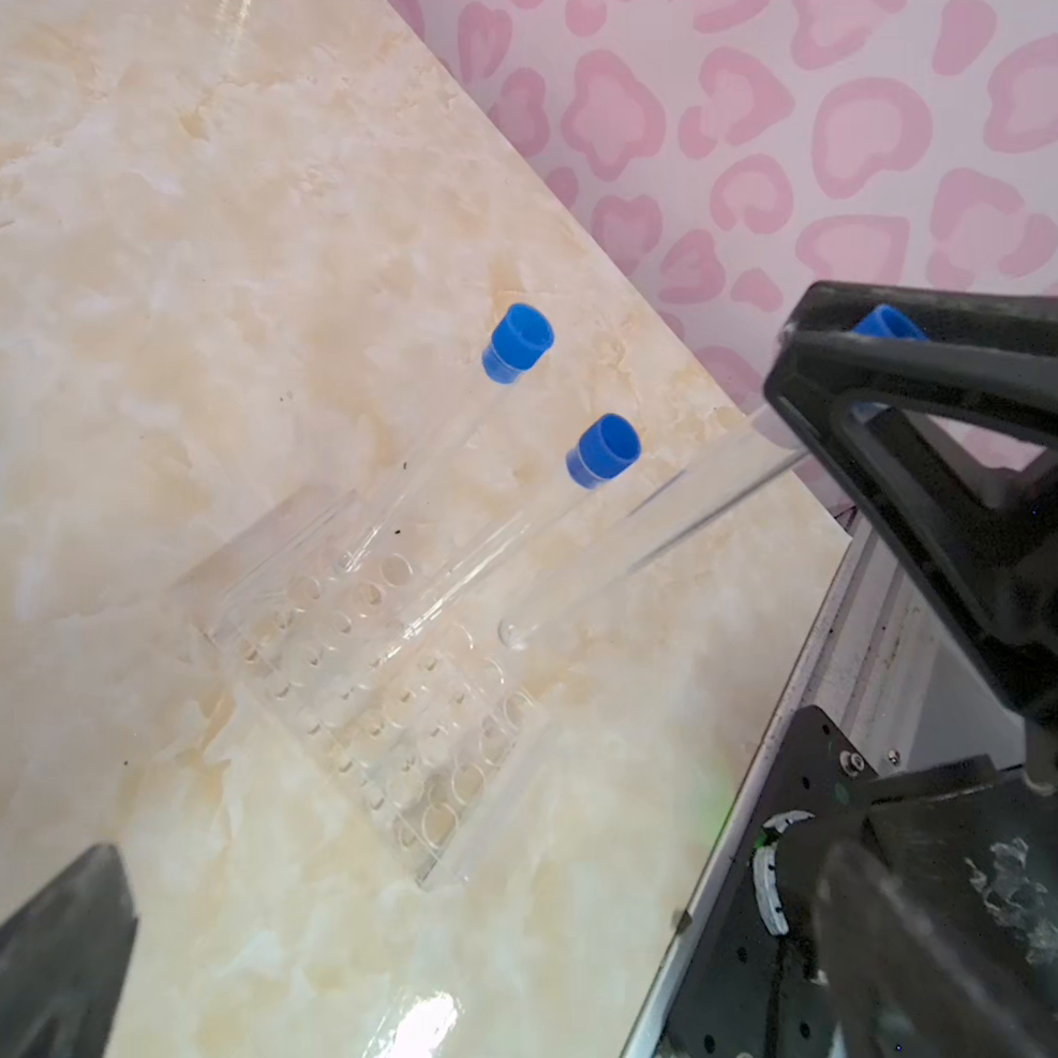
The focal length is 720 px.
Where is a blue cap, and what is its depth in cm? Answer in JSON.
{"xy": [519, 340], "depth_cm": 20.8}
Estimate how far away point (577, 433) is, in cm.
44.6
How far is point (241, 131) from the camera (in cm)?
43.1
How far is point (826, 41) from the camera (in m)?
0.469
